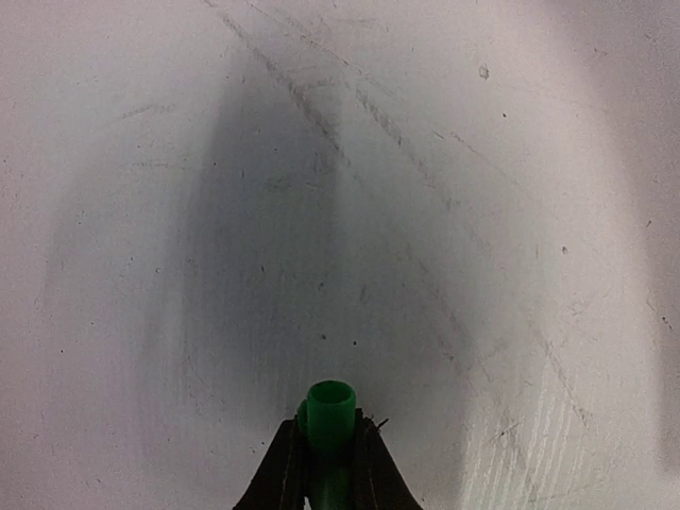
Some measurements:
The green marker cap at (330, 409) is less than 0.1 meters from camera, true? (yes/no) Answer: Yes.
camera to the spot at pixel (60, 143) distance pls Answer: 0.111 meters.
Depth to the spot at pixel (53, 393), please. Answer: 0.099 meters.
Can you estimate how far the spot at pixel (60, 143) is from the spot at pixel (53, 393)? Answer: 0.096 meters.
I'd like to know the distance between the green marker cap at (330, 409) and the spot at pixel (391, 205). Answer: 0.058 meters.
